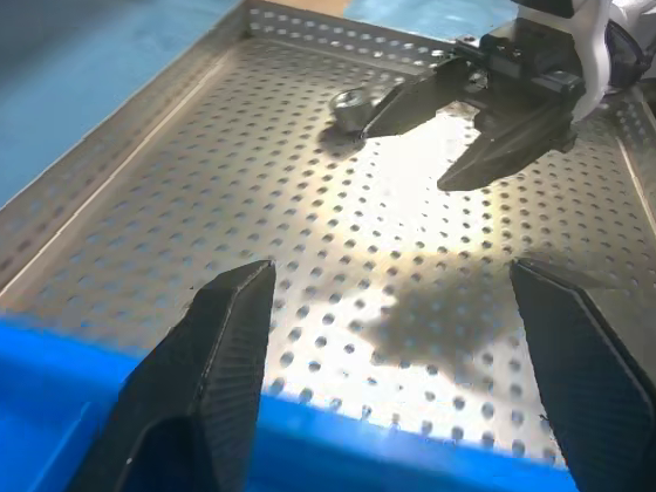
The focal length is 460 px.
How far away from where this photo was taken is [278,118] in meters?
0.392

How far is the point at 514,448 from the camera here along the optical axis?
216 millimetres

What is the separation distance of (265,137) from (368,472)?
276 millimetres

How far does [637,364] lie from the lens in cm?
6.2

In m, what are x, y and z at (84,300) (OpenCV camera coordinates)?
(-0.134, 0.030, 0.256)

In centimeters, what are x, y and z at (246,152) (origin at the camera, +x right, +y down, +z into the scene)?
(-6.3, -7.2, 35.6)

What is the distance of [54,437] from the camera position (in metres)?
0.179

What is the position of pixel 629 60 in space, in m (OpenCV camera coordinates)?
(0.158, -0.097, 0.229)

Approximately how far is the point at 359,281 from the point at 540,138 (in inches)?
5.09

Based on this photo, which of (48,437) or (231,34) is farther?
(231,34)

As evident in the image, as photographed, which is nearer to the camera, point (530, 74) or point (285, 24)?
point (530, 74)

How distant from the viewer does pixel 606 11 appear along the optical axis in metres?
0.202

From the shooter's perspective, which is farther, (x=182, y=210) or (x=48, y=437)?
(x=182, y=210)

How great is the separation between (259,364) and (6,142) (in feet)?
1.154

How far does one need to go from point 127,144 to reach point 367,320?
22.0cm

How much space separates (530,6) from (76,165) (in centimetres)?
28.4

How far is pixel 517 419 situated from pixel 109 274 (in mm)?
236

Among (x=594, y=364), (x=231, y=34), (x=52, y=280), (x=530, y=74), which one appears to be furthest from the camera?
(x=231, y=34)

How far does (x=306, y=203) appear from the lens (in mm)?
324

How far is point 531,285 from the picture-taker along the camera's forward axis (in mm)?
92

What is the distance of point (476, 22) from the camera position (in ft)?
1.828

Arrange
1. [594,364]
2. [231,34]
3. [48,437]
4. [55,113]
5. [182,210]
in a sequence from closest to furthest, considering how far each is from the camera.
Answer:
[594,364], [48,437], [182,210], [55,113], [231,34]

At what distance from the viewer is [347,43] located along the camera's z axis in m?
0.479
